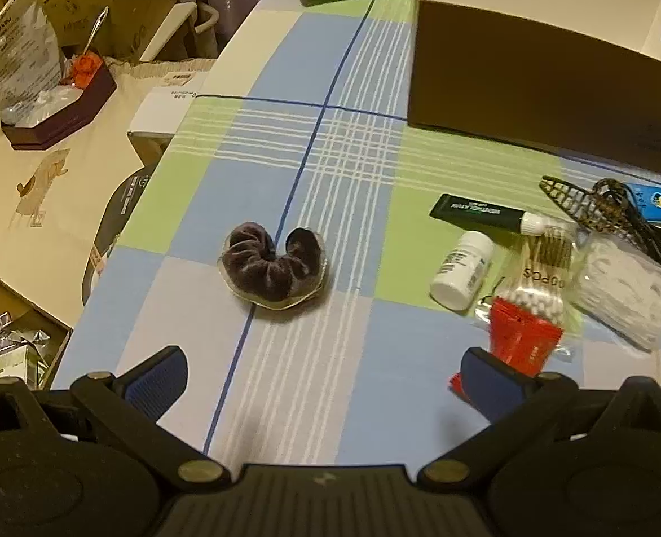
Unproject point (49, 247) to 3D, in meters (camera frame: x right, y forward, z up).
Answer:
(-0.491, 0.619, 0.031)

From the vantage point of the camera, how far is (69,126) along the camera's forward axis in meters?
0.751

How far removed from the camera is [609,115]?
0.278 metres

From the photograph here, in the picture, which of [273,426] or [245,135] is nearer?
[273,426]

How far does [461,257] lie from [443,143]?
0.131 metres

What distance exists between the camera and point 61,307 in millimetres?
559

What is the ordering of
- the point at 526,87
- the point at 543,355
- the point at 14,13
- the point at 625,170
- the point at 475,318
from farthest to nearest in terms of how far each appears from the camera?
the point at 14,13 → the point at 625,170 → the point at 526,87 → the point at 475,318 → the point at 543,355

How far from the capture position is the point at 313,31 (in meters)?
0.419

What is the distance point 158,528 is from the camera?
47mm

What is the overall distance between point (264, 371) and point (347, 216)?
0.408 ft

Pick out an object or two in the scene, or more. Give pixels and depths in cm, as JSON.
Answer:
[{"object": "dark scrunchie", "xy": [274, 264], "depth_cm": 23.8}, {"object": "counter", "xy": [310, 161], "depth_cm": 32.7}]

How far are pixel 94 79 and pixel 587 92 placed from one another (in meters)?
0.928

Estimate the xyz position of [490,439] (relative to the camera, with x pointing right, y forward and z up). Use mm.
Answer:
(30, 71, -32)

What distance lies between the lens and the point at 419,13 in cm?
24.7

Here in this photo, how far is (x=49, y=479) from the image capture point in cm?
5.0

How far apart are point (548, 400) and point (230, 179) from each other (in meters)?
0.288

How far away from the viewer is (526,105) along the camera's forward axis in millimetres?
296

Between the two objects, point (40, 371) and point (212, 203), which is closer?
point (212, 203)
